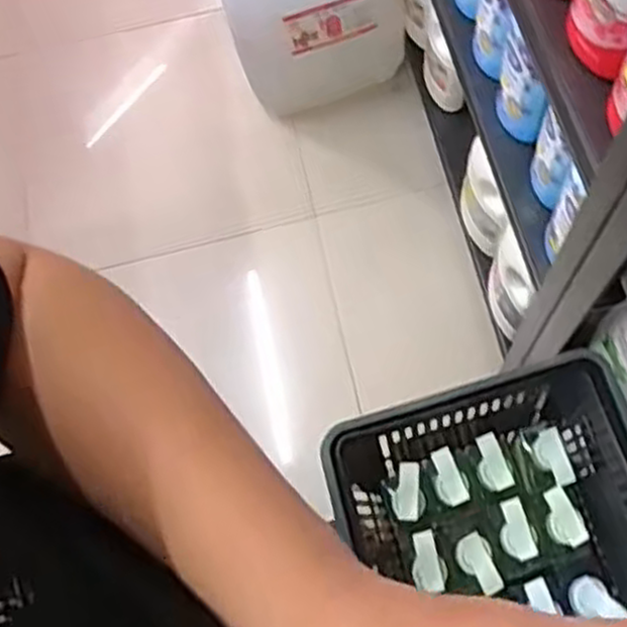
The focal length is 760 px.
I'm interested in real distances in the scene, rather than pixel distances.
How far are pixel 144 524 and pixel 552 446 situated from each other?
0.582 meters

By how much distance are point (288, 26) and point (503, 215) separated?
559mm

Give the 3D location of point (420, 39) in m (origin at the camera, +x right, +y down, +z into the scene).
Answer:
(0.224, -0.571, 1.500)

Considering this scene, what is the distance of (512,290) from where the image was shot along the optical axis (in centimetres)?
119.2

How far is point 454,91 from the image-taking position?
4.687 ft

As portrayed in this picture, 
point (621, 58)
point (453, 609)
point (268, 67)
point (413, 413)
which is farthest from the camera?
point (268, 67)

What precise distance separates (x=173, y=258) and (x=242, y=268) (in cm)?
15.2

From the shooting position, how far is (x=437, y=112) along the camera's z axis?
1.530 m

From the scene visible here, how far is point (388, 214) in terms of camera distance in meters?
1.635

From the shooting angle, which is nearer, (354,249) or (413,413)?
(413,413)

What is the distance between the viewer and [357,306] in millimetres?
1660

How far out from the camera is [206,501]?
360 mm

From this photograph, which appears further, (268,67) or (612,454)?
(268,67)

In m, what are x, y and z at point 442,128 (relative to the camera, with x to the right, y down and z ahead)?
(0.272, -0.388, 1.535)

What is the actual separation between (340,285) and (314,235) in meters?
0.122

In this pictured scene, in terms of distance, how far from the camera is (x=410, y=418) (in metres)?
0.838

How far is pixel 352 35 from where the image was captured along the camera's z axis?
145.4 cm

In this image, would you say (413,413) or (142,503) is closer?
(142,503)

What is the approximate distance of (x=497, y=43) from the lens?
3.244 feet

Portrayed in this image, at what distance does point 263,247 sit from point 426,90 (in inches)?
19.32

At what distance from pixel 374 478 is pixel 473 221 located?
2.091ft

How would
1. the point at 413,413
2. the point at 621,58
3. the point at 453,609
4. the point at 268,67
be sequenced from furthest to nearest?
the point at 268,67
the point at 413,413
the point at 621,58
the point at 453,609

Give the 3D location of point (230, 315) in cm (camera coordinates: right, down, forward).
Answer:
(-17.5, -0.6, 170.8)
